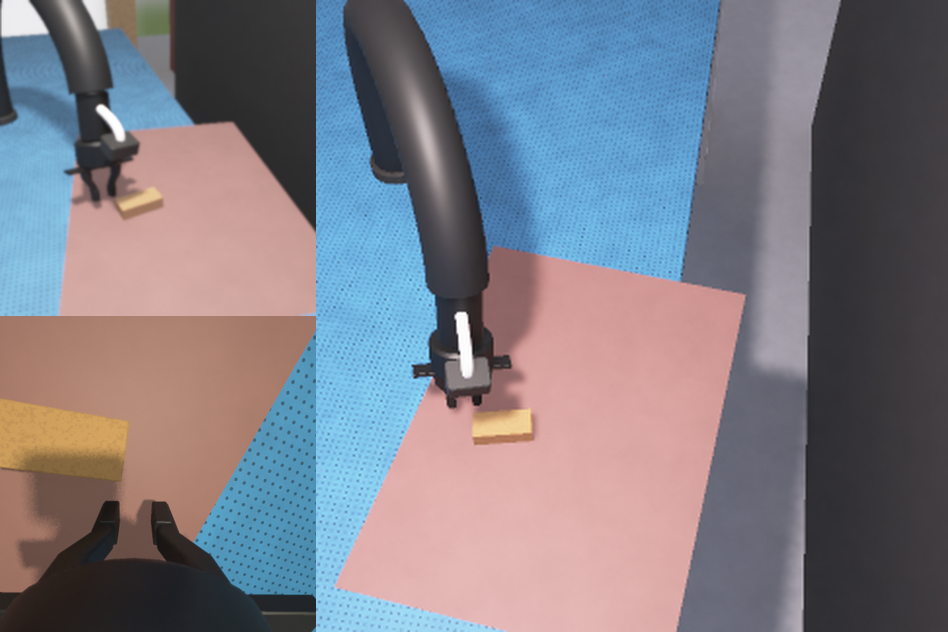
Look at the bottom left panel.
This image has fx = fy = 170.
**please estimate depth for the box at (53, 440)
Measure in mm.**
About 87 mm from the camera.

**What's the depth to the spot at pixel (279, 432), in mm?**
The spot at pixel (279, 432) sits about 149 mm away.

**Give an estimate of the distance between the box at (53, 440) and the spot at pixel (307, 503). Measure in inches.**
I get 8.3 in.

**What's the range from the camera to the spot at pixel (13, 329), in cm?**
It's 9.0 cm away.

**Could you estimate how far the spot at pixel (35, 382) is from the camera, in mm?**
Approximately 98 mm.

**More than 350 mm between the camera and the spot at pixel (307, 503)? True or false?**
False.

